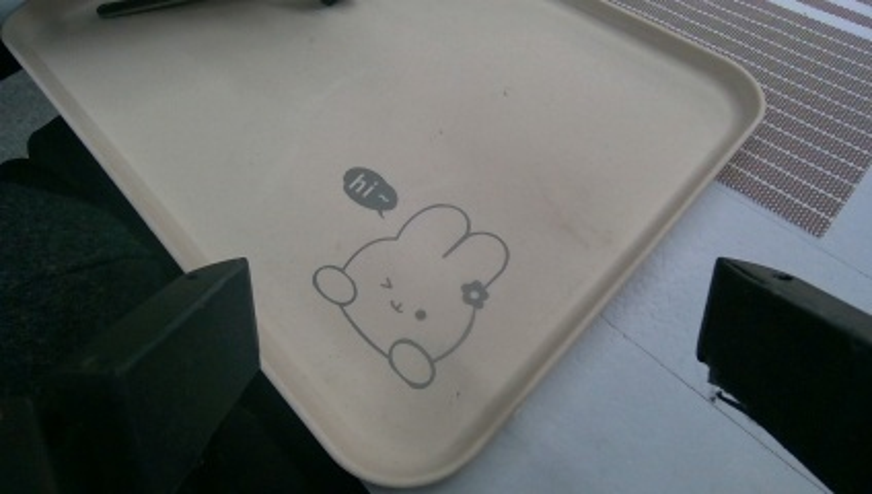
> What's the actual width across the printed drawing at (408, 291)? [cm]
6.6 cm
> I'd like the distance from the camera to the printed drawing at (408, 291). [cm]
18.7 cm
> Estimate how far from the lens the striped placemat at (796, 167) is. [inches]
8.5 in
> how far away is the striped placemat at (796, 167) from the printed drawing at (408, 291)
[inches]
7.8 in
